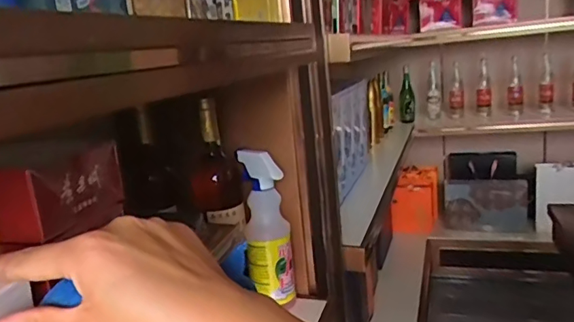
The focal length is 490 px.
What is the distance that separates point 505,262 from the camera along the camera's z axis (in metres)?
2.21

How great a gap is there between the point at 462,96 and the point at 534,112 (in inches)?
14.13

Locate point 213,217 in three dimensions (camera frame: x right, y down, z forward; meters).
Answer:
(-0.105, 0.082, 0.709)

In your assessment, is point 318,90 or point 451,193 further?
point 451,193

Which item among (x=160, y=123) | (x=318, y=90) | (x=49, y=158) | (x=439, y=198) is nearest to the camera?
(x=49, y=158)

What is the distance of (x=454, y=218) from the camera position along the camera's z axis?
94.31 inches

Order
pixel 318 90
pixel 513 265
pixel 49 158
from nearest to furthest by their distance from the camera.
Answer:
pixel 49 158, pixel 318 90, pixel 513 265

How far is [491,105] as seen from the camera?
245.1 centimetres

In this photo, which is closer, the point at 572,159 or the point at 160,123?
the point at 160,123

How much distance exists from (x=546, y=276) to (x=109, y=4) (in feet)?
7.53

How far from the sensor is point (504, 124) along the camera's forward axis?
2348 mm

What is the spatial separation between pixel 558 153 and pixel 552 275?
56.9 centimetres

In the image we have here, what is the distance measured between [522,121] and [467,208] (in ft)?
1.59

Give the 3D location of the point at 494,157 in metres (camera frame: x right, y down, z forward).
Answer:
(1.070, -0.016, 2.534)

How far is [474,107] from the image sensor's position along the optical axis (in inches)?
96.15

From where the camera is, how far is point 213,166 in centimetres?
71.6

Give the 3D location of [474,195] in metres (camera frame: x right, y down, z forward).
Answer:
(0.879, 0.164, 2.309)

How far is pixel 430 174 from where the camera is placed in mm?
2514

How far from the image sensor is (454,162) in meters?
2.62

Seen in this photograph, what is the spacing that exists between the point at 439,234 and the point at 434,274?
0.708 feet

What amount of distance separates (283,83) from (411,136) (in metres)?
1.76

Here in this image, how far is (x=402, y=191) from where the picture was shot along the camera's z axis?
2268 mm
